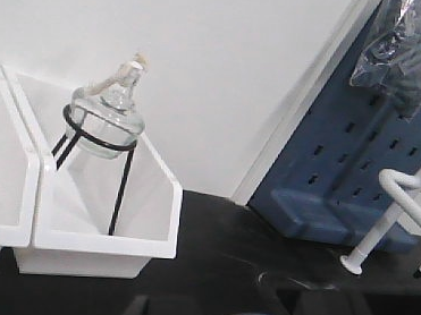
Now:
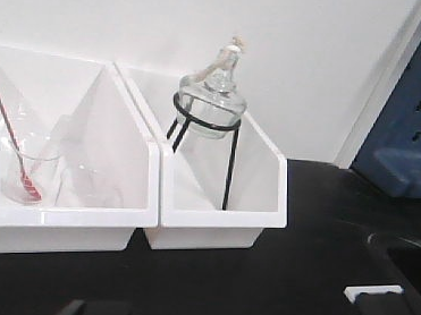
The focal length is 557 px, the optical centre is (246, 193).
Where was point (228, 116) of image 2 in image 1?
[123, 135]
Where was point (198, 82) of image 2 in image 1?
[93, 95]
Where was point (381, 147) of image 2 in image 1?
[279, 188]
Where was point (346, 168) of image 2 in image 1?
[243, 205]
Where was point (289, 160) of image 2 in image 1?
[186, 191]
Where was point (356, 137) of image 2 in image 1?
[255, 175]
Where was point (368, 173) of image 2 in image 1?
[264, 212]
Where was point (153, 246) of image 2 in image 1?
[22, 269]
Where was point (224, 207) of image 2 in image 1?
[110, 233]
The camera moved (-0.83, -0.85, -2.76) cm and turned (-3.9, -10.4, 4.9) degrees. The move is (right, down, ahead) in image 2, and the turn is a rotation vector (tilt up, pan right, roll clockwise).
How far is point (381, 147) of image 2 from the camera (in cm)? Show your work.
Match in image 1: (279, 188)
Lens distortion: small
Corrected for the turn = (279, 188) rotated by (3.9, 10.4, -4.9) degrees = (381, 142)
Disparity in y = 142 - 147 = -5 px, too small to triangulate
Depth ≈ 94.6 cm
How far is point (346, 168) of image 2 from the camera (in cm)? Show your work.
Match in image 1: (243, 205)
Lens distortion: small
Corrected for the turn = (243, 205) rotated by (3.9, 10.4, -4.9) degrees = (345, 163)
Disparity in y = 163 - 168 = -5 px, too small to triangulate
Depth ≈ 96.7 cm
